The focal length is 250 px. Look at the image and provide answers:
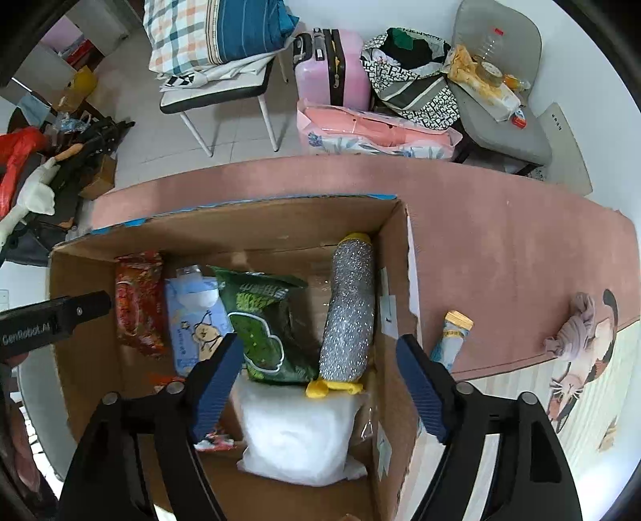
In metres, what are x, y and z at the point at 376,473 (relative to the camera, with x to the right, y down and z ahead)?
(0.053, 0.184, 0.167)

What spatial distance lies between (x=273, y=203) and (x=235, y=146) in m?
1.117

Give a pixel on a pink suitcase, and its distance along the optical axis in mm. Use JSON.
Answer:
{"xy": [333, 68], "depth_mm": 518}

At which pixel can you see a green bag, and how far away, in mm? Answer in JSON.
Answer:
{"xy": [265, 325], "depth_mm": 158}

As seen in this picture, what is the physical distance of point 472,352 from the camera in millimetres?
215

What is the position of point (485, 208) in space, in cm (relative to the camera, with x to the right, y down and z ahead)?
(18.7, -7.1, 22.7)

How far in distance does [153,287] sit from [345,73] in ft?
2.284

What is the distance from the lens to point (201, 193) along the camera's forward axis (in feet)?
0.802

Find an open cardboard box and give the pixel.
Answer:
[84, 373]

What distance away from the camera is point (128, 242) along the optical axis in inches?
6.45

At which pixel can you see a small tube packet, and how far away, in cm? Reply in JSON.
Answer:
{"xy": [451, 341], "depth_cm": 20.1}

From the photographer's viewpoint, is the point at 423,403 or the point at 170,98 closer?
the point at 423,403

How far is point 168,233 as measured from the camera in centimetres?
16.0

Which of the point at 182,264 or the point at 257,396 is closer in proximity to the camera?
the point at 257,396

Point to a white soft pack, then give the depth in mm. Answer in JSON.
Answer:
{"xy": [301, 437], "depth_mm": 160}

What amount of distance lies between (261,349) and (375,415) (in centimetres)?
12.2

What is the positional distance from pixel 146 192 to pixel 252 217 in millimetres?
222

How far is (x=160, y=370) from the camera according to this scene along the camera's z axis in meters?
0.227

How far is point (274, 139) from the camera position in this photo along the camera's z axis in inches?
36.55

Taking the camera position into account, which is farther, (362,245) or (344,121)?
(344,121)

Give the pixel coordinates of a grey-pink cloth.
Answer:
(573, 333)

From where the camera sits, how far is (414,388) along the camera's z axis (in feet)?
0.281

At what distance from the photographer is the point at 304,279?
8.88 inches
